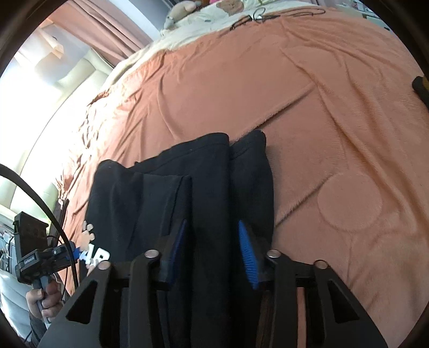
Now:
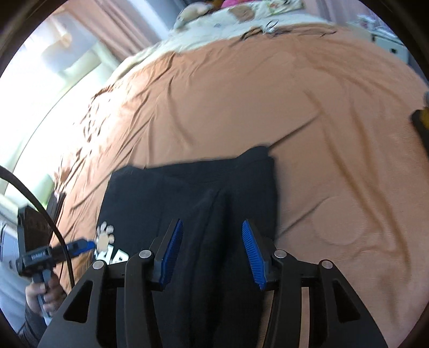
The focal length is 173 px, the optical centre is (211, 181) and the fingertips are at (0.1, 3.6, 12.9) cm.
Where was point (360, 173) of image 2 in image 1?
[367, 143]
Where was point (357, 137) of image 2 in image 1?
[359, 106]
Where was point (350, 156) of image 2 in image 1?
[355, 125]
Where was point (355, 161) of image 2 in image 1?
[361, 131]
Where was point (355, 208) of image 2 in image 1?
[367, 185]
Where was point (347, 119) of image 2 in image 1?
[346, 88]
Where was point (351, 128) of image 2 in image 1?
[351, 96]
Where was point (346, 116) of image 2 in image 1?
[344, 86]
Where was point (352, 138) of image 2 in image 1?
[354, 107]
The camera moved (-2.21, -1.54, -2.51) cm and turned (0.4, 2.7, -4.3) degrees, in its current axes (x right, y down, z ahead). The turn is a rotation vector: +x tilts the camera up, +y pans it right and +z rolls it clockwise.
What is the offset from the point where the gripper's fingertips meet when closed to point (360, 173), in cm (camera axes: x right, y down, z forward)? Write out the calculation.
Match in image 1: (367, 143)
Lens distortion: too large to triangulate
Depth by eye ~ 14.7 cm
Right of the camera ~ 17.5 cm
Down from the camera ~ -1.0 cm
Offset = (right, down, depth) - fingertips = (17.5, -1.0, 14.7) - (0.1, 3.6, 12.9) = (17.4, -4.6, 1.8) cm
Between the fingers? no
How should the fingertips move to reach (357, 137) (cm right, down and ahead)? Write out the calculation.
Match in image 1: (359, 106)
Lens distortion: too large to triangulate
Depth by eye ~ 16.5 cm
Right of the camera ~ 19.6 cm
Down from the camera ~ -6.0 cm
Offset = (right, down, depth) - fingertips = (19.6, -6.0, 16.5) - (0.1, 3.6, 12.9) = (19.5, -9.6, 3.6) cm
Between the fingers? no
